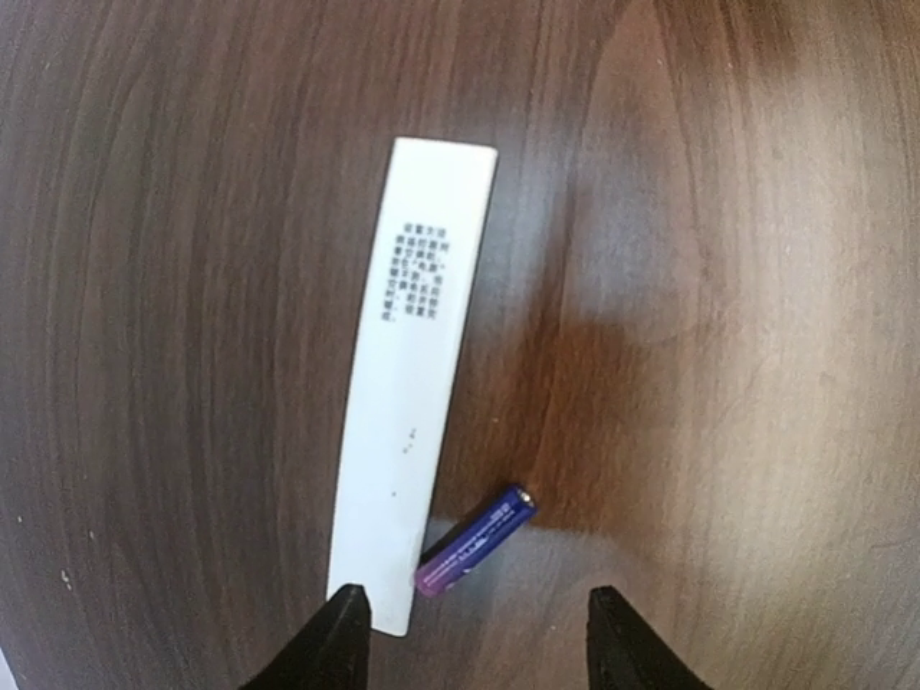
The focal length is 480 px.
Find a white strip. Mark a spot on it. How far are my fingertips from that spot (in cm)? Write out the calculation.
Where the fingertips would meet: at (477, 610), depth ≈ 9.3 cm
White strip: at (439, 180), depth ≈ 12.3 cm
Ahead = object depth − fingertip depth = 12.3 − 9.3 = 3.0 cm
Right of the fingertips ≈ -1.0 cm
Down from the fingertips ≈ -10.1 cm
Distance = √(ahead² + right² + down²) = √(3.0² + (-1.0)² + (-10.1)²) = 10.6 cm
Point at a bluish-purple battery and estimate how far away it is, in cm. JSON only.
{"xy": [512, 509], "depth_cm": 12.5}
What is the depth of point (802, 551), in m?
0.120
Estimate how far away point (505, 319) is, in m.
0.129
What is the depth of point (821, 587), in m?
0.120
